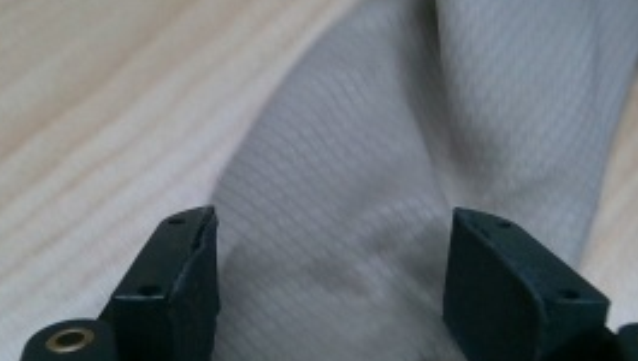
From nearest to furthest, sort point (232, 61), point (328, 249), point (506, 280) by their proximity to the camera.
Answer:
1. point (506, 280)
2. point (328, 249)
3. point (232, 61)

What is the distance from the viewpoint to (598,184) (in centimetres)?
12.9

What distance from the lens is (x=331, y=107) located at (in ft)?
0.392

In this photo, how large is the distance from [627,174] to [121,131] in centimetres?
13.4

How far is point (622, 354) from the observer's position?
0.064 meters

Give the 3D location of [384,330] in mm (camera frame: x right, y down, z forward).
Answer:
(12, 27, 93)

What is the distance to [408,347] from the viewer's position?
9.2 cm

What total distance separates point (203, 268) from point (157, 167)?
0.057m

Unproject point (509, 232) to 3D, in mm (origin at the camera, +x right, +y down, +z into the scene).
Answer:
(31, 9, 88)

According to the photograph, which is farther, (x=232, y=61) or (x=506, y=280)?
(x=232, y=61)

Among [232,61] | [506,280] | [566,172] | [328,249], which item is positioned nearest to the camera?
[506,280]

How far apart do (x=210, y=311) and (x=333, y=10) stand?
11.0 centimetres

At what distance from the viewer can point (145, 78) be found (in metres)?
0.147

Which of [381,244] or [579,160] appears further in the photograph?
[579,160]

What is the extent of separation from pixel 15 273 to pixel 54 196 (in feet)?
0.069

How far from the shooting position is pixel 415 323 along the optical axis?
9.5 cm

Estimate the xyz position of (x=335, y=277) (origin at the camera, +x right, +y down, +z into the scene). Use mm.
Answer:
(3, 18, 97)

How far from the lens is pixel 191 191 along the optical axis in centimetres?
13.0

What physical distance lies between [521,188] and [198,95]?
8.6 cm

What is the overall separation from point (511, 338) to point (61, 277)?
97 millimetres

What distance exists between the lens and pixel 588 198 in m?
0.124

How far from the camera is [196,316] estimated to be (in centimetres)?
7.8

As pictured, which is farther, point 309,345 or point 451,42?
point 451,42
